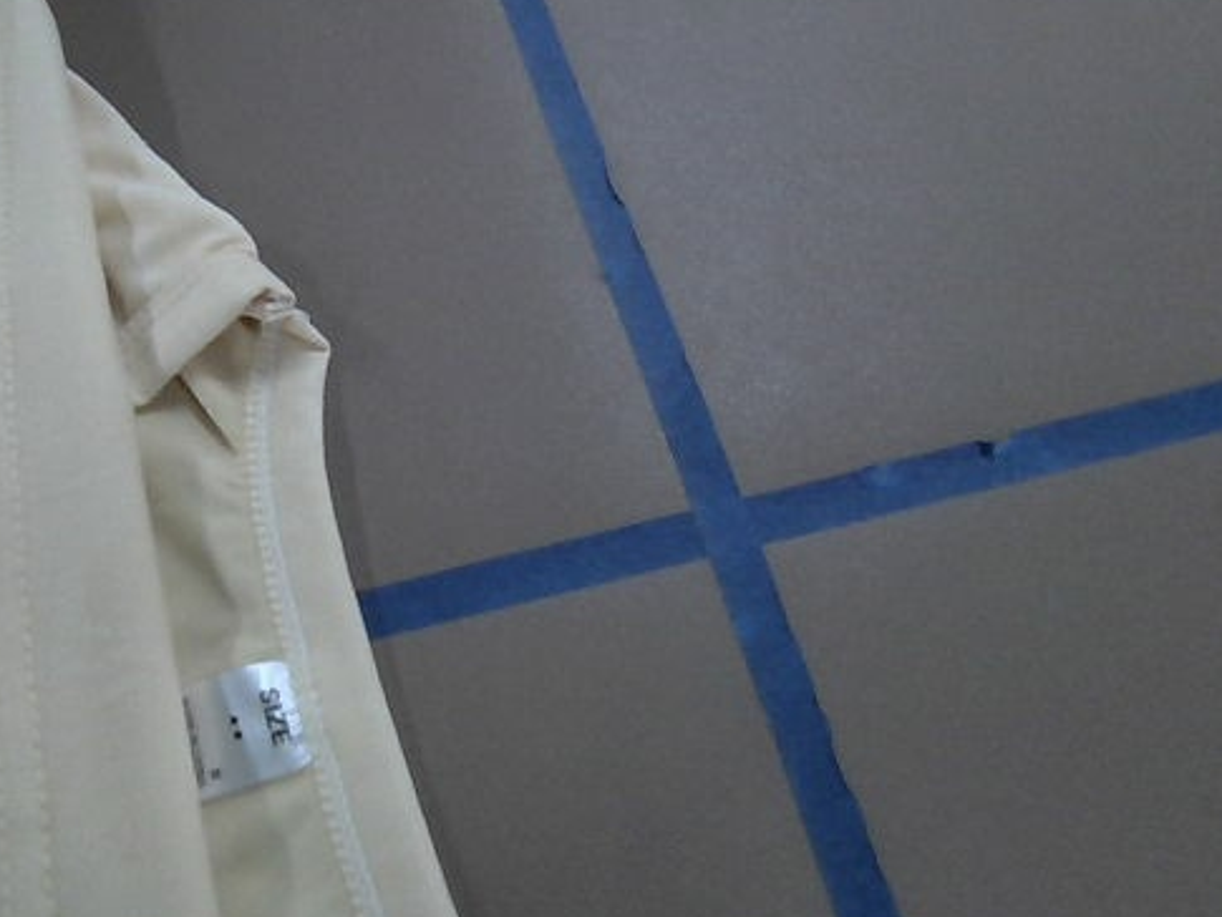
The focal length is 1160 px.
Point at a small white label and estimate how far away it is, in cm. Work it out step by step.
Pixel: (245, 724)
Edges: (227, 670), (258, 785)
Size in the image = sqrt((258 - 227)^2 + (785 - 670)^2) = 119 px
True size ≈ 2.0 cm
Depth = focal length * true size / size in the image = 1160 * 2.0 / 119 = 19.5 cm
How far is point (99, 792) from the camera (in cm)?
18.7
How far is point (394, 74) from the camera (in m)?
0.28
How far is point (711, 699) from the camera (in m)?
0.20
